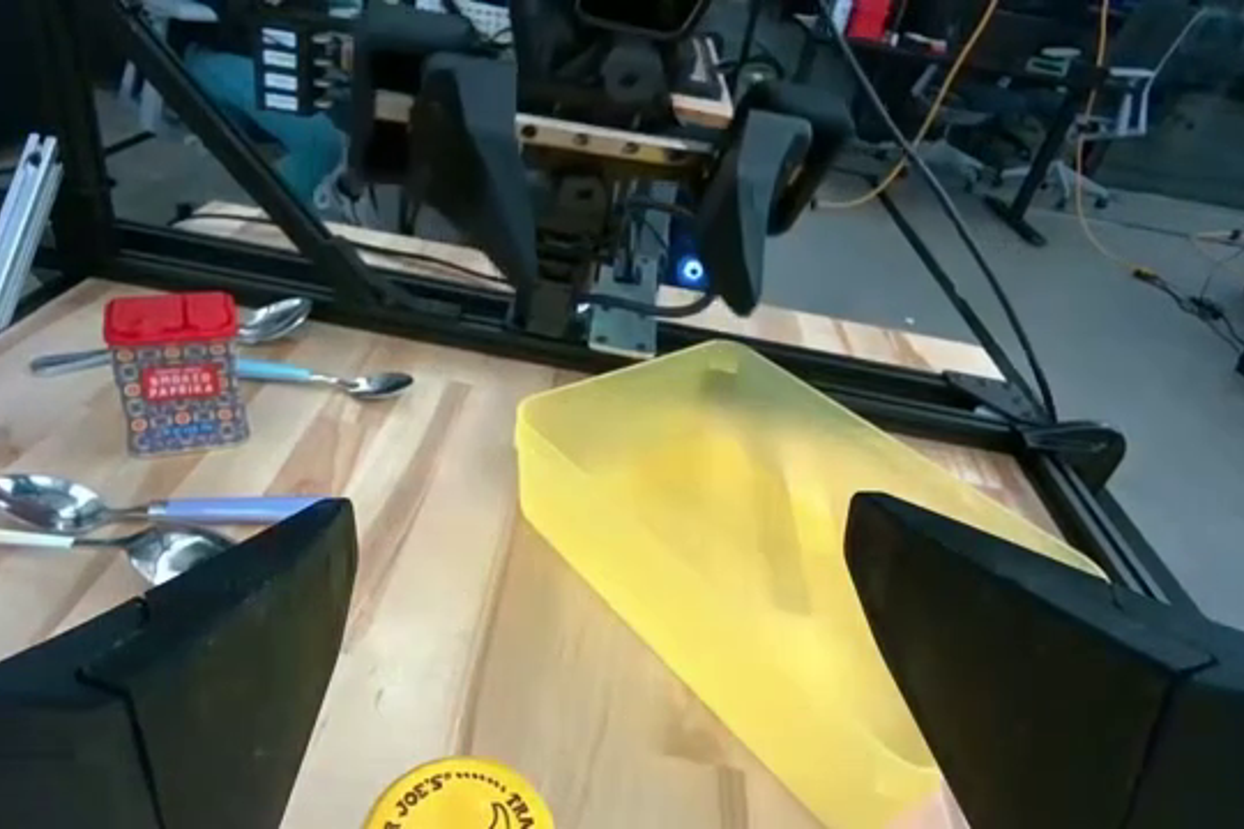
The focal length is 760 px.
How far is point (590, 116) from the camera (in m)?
0.277
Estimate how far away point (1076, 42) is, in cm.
354.9
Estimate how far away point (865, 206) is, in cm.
404.3
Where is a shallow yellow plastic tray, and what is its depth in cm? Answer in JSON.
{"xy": [694, 461], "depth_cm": 49.5}
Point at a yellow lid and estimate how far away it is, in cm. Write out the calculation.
Position in the image: (464, 793)
Edges: (385, 793), (535, 793)
Apparent size = 535 − 385 = 150 px
Physical size ≈ 3.7 cm
Depth = focal length × physical size ÷ apparent size = 760 × 3.7 ÷ 150 = 18.7 cm
